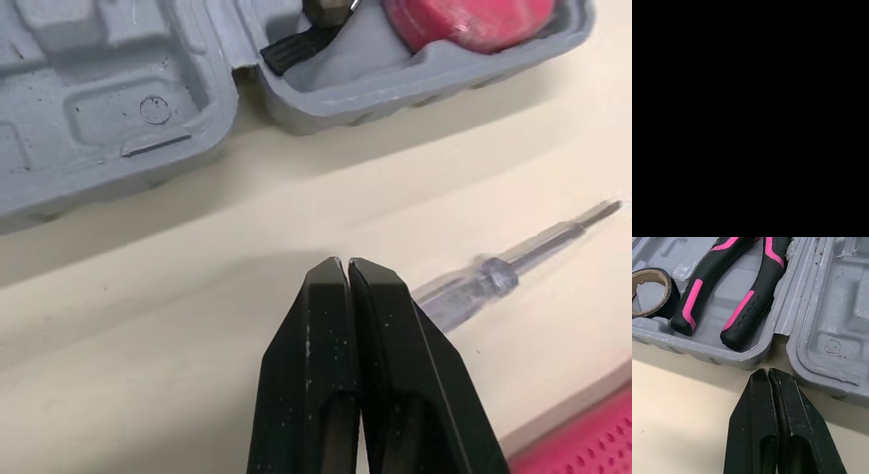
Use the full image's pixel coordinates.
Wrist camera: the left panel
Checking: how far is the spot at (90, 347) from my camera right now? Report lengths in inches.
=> approx. 3.7 inches
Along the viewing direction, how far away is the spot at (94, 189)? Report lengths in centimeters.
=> approx. 8.2 centimeters
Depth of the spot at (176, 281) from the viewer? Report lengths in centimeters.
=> approx. 10.0 centimeters
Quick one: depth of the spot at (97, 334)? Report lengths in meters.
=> approx. 0.095 meters
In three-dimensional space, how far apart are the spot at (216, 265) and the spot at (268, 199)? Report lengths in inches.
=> approx. 0.9 inches
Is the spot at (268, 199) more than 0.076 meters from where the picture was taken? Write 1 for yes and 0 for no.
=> 1
